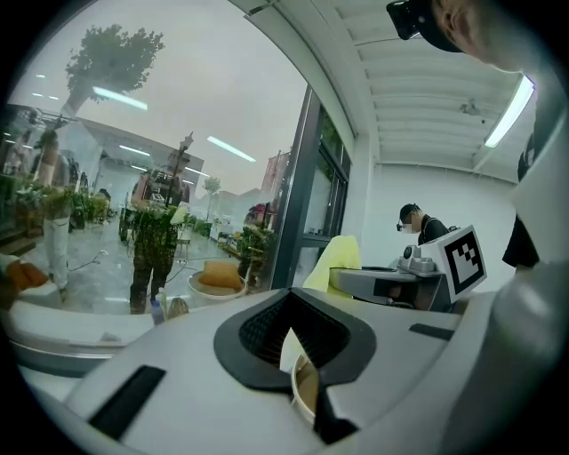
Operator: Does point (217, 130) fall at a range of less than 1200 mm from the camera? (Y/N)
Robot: Y
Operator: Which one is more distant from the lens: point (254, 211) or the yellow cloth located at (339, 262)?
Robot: Point (254, 211) is the more distant one.
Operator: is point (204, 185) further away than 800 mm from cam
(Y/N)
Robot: N
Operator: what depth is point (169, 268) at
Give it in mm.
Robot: Maybe 462 mm.
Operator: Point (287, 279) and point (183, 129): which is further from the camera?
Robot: point (287, 279)
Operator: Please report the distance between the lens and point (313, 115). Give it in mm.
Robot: Point (313, 115) sits about 872 mm away.
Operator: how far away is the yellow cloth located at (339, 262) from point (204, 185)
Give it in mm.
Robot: Roughly 643 mm.
